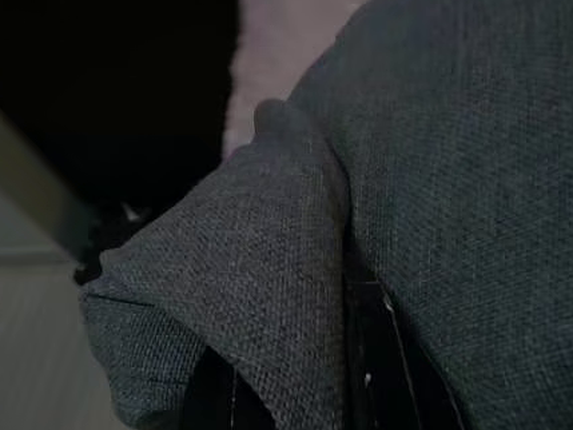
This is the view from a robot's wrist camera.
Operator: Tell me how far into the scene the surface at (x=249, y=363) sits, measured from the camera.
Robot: 69 mm
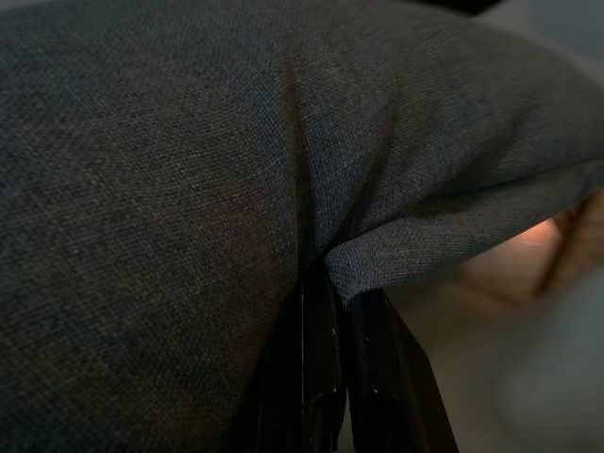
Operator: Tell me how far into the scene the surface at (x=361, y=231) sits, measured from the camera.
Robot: 90 mm
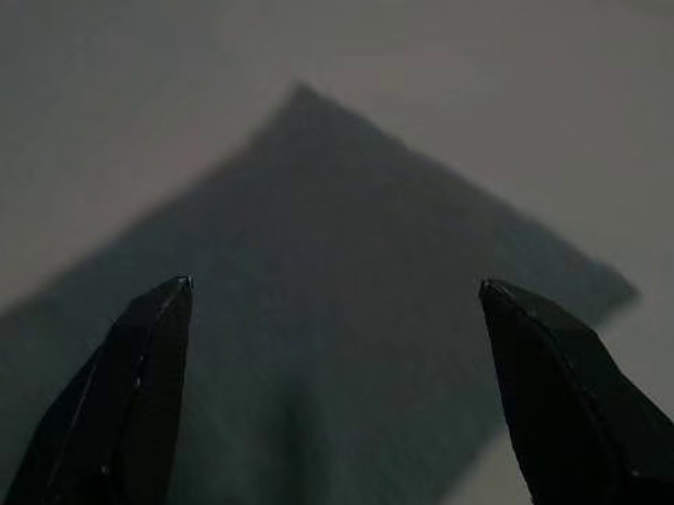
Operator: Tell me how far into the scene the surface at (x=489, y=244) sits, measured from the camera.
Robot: 312 mm
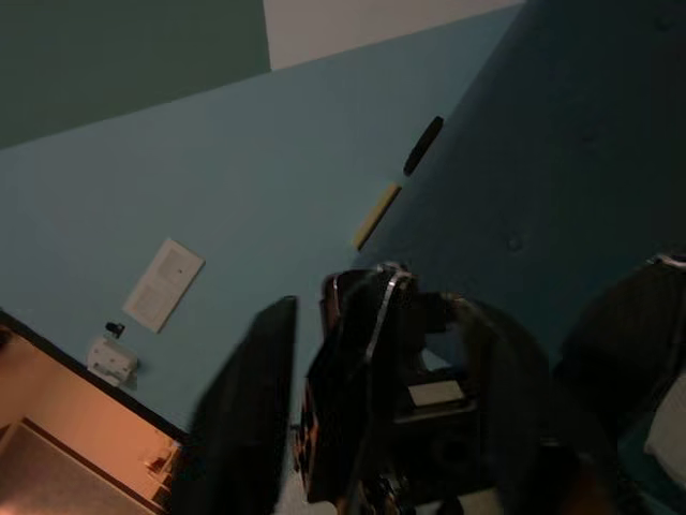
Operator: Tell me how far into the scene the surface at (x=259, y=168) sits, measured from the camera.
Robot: 845 mm
